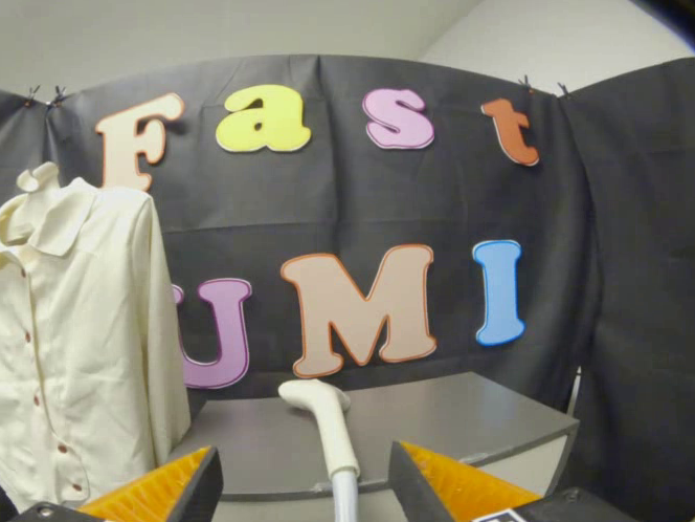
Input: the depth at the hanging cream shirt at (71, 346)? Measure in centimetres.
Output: Around 29cm
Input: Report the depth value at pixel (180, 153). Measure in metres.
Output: Around 0.72m
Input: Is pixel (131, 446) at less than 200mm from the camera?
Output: No
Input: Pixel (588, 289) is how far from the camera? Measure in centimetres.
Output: Around 81cm
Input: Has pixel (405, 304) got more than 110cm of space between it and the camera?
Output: No
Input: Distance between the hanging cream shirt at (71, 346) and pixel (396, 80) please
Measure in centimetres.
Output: Around 101cm
